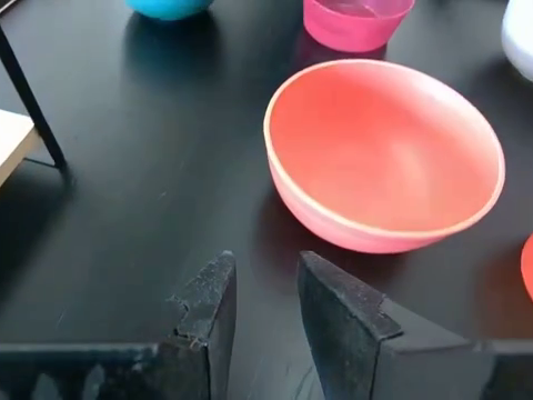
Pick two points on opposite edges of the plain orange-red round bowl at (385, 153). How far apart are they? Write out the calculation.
Real span ≈ 14.8 cm
Opposite edges: (271, 173), (494, 133)
Span in pixels = √((494 − 271)² + (173 − 133)²) = 227 px
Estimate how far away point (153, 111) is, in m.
0.338
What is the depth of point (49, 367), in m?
0.035
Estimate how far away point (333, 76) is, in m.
0.272
